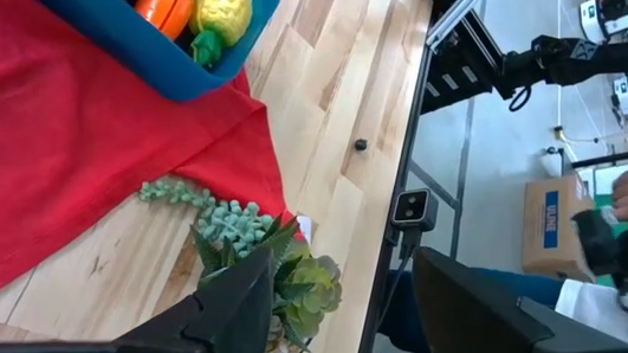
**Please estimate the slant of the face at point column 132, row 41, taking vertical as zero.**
2 deg

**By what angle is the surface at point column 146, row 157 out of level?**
4 deg

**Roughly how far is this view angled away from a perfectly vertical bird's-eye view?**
44 deg

